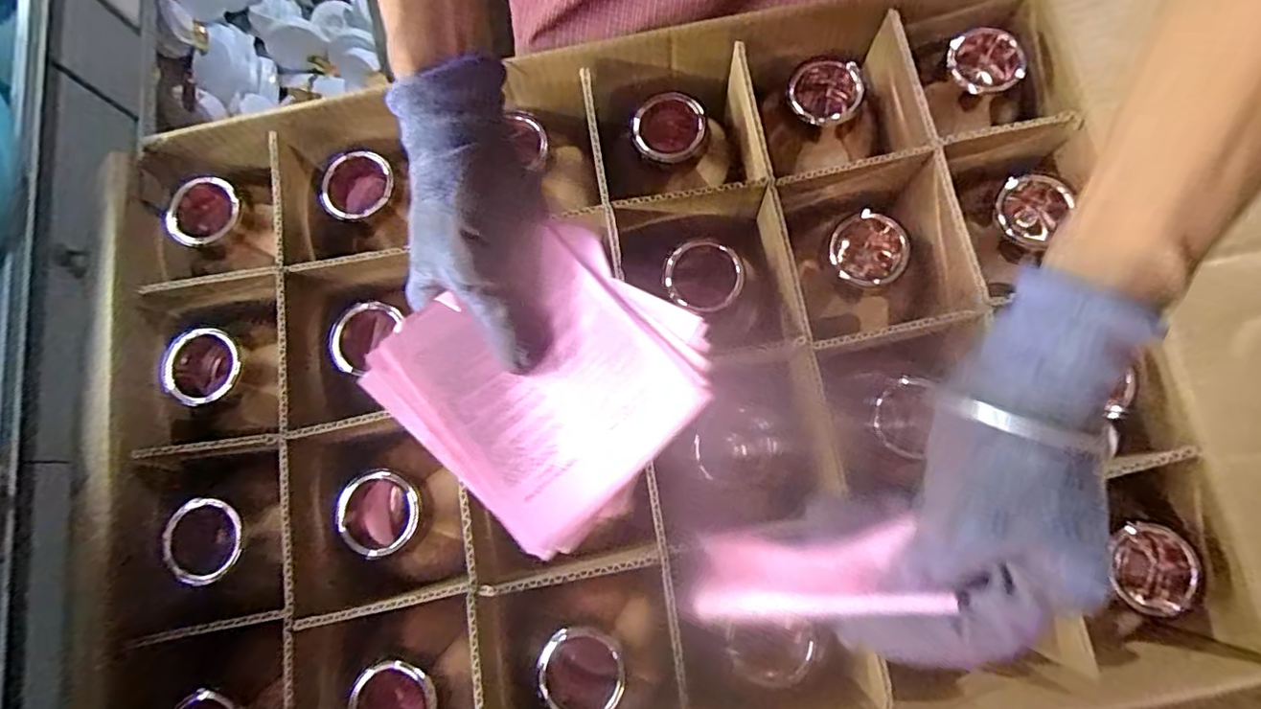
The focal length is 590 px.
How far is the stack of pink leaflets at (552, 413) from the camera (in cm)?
27.8
